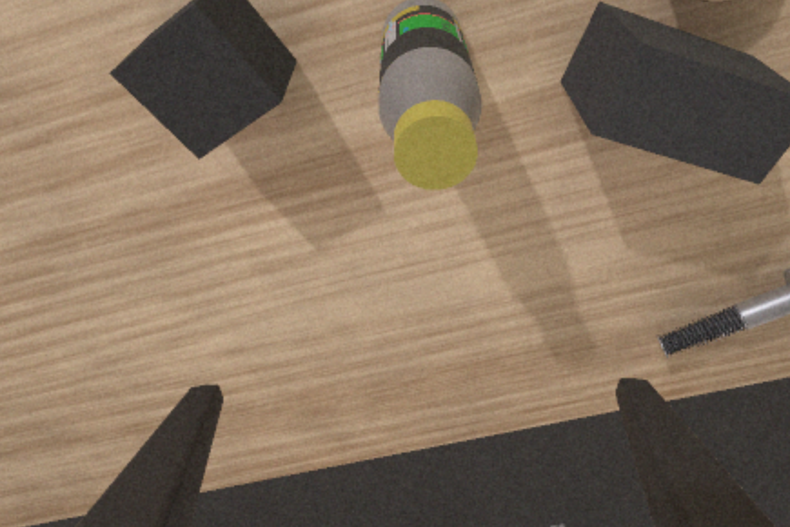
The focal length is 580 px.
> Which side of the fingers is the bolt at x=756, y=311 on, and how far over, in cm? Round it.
Maybe 24cm right.
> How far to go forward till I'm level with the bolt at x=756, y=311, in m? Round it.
The bolt at x=756, y=311: 0.20m.
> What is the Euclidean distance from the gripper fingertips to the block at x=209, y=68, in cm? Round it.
Around 19cm, I'd say.
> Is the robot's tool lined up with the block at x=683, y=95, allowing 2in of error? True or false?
false
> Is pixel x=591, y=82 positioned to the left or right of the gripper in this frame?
Pretty sure it's right.
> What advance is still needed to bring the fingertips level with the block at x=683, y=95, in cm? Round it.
That'd be 16cm.
